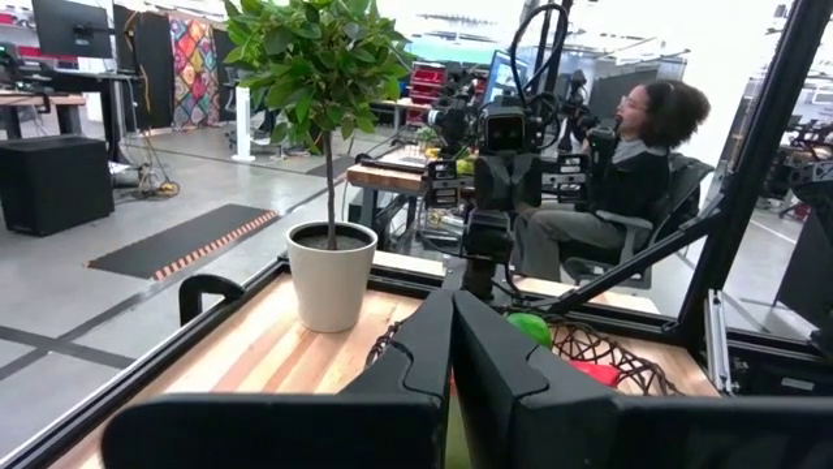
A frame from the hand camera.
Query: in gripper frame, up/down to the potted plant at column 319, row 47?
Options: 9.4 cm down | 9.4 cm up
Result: 9.4 cm up
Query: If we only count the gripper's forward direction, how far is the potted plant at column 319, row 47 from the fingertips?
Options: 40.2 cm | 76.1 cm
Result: 40.2 cm
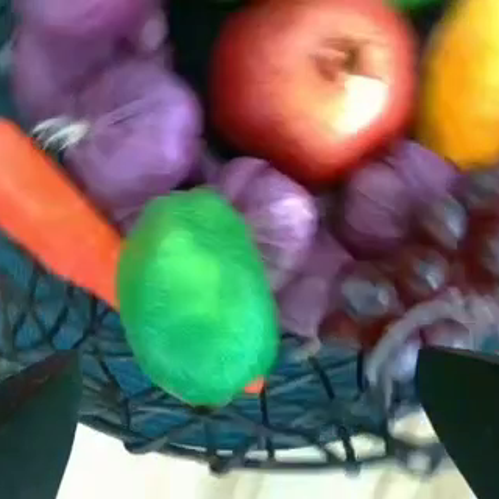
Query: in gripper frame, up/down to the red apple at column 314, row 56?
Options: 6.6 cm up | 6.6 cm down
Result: 6.6 cm up
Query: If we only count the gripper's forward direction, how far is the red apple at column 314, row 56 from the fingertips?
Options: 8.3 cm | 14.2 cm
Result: 8.3 cm
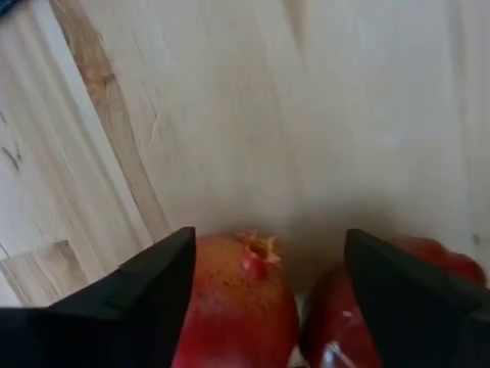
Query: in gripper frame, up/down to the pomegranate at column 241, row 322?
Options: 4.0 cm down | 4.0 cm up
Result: 4.0 cm down
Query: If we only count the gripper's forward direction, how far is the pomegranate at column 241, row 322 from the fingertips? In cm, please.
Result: 0.8 cm.
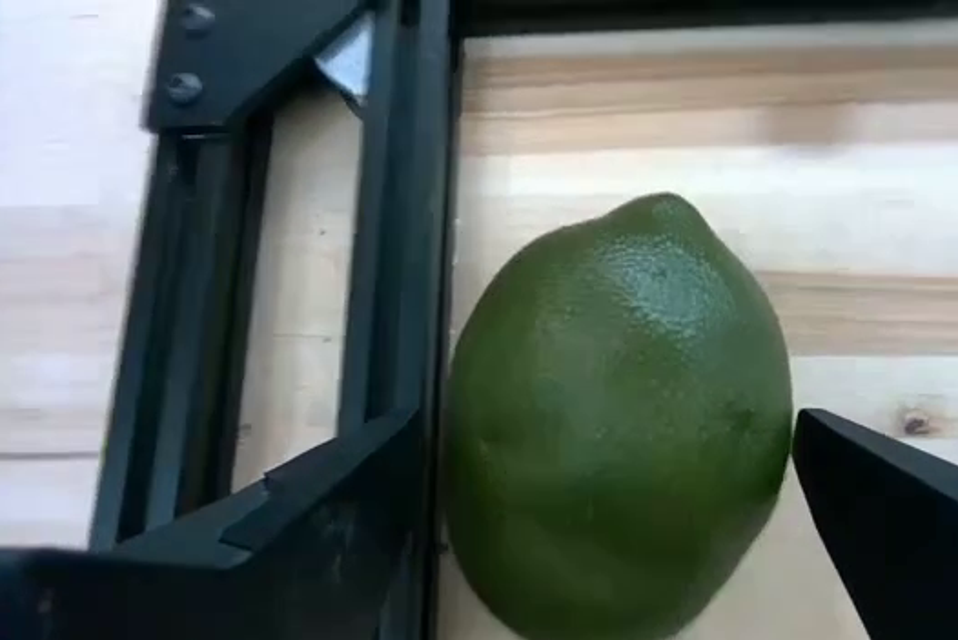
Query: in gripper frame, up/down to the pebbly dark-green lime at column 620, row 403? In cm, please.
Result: 1.1 cm up.
